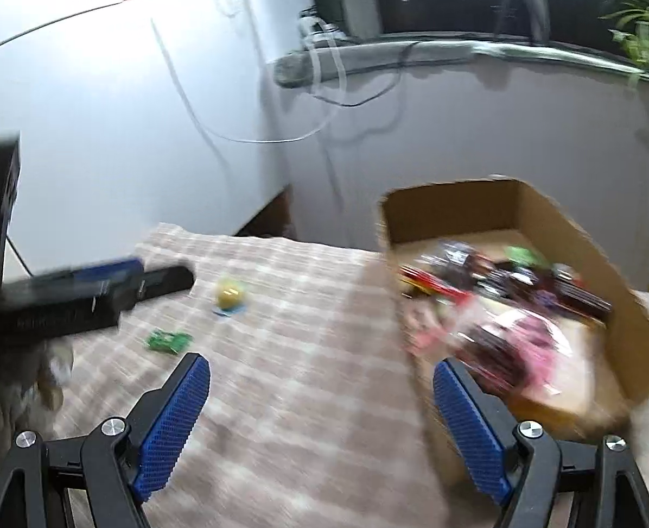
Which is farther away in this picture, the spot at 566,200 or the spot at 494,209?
The spot at 566,200.
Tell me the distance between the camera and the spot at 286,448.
I'd estimate 0.197 m.
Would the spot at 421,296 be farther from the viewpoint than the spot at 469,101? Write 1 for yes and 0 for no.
0
